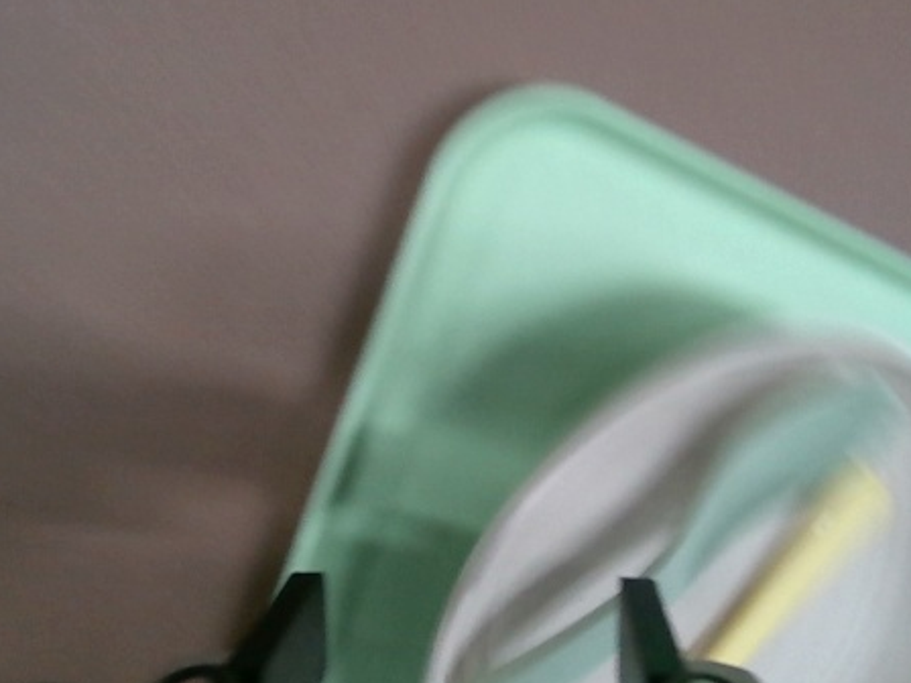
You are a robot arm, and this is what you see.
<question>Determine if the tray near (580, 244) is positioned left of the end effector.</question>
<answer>No</answer>
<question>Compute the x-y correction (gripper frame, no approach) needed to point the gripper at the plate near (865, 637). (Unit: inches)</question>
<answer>4.6 in to the right, 1.4 in down</answer>
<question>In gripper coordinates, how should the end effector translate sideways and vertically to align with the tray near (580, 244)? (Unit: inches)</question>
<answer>1.0 in to the right, 3.3 in up</answer>
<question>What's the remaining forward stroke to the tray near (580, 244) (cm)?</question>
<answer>5.4 cm</answer>
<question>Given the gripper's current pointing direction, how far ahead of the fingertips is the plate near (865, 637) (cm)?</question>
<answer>7.7 cm</answer>
